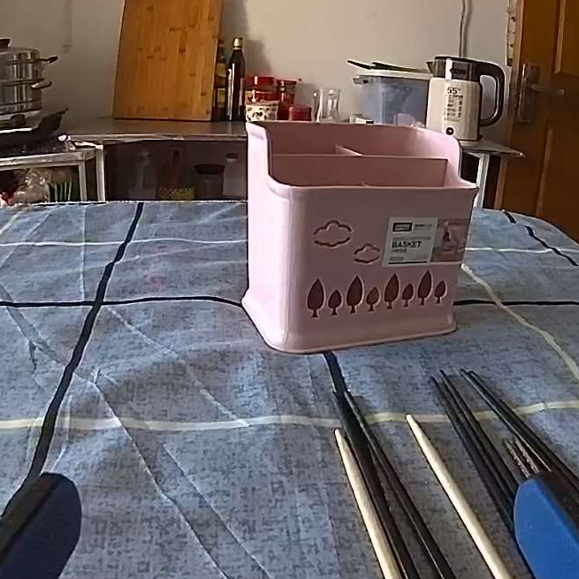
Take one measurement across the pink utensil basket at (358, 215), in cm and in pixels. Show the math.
Physical span ~ 15.0 cm
Edge pixels: (248, 236), (466, 241)
Span in pixels = sqrt((466 - 248)**2 + (241 - 236)**2) = 218 px
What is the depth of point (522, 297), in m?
0.452
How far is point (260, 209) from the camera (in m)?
0.355
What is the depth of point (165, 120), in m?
1.512
